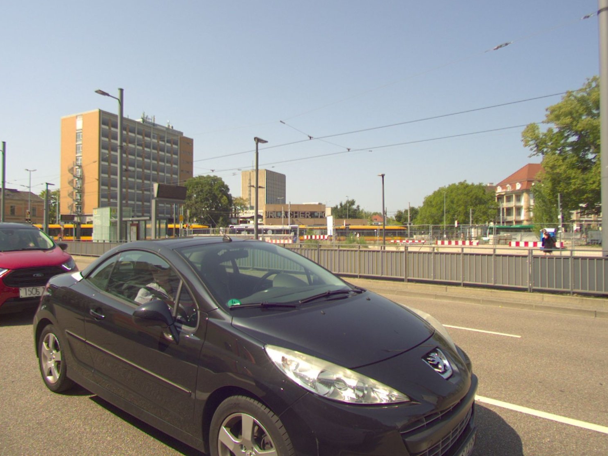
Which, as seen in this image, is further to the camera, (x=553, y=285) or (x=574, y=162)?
(x=574, y=162)

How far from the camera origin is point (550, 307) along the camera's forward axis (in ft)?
28.1

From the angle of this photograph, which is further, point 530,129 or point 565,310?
point 530,129

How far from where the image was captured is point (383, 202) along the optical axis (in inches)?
909

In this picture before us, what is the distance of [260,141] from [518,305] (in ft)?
31.5

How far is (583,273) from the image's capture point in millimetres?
8750

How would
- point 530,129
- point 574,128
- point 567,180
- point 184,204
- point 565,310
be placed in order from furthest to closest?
1. point 567,180
2. point 530,129
3. point 574,128
4. point 184,204
5. point 565,310

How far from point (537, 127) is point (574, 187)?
34.4ft

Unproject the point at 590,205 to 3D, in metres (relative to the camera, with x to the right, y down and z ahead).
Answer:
(35.39, -2.82, 53.56)

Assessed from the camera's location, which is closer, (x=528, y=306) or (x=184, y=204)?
(x=528, y=306)

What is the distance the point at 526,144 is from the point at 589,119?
7.11 metres

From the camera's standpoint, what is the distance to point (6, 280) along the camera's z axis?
593 centimetres

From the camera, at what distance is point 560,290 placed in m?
9.03

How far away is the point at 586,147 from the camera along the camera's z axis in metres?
54.5

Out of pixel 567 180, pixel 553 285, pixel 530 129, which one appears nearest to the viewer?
pixel 553 285

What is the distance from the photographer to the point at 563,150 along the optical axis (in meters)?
55.8

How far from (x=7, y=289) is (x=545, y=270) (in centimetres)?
1016

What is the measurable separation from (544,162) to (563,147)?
281 inches

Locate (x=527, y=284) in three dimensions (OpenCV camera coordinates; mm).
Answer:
(4854, 1202, 9345)

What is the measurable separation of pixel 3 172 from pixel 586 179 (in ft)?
201

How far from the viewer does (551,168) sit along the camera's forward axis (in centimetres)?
5297

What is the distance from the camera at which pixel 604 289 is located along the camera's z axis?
855cm

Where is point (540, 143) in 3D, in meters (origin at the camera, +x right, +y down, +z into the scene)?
(30.76, -10.81, 55.83)
